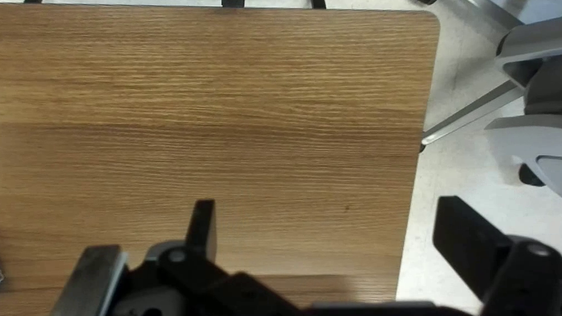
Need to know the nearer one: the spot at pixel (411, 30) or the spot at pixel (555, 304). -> The spot at pixel (555, 304).
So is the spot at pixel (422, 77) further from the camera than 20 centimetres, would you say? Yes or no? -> Yes.
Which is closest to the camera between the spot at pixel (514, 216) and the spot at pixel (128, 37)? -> The spot at pixel (128, 37).
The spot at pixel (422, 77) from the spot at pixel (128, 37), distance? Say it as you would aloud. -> Twenty-six centimetres.
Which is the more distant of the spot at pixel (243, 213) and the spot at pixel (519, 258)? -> The spot at pixel (243, 213).
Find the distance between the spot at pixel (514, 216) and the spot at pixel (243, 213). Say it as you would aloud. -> Ninety-eight centimetres.
